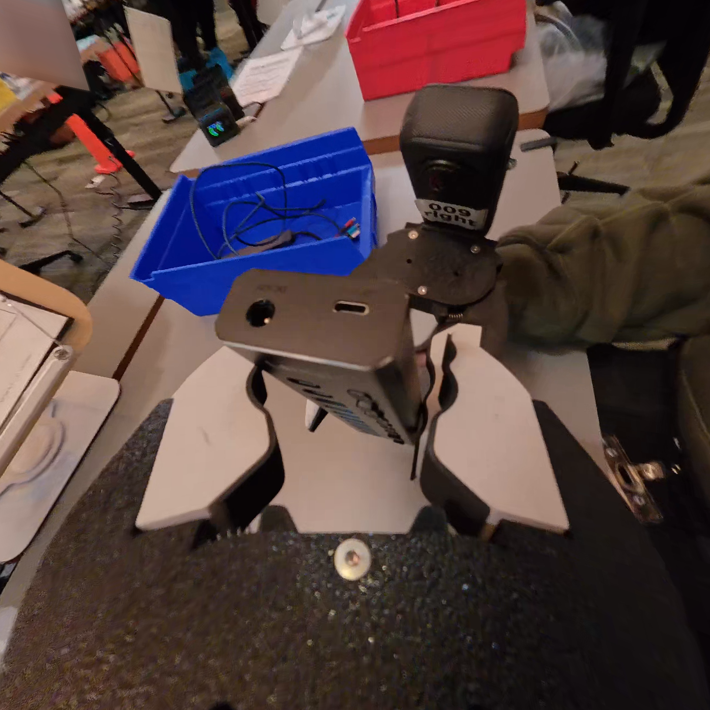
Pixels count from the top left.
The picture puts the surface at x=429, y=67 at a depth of 21 inches.
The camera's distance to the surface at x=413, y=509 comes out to 10 inches.
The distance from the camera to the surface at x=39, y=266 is 76 inches.
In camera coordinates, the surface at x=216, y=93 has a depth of 26 inches.
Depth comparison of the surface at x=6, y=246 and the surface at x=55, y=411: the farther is the surface at x=6, y=246.
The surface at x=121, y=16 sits 114 inches from the camera.
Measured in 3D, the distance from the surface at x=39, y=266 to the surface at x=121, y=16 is 114 inches.
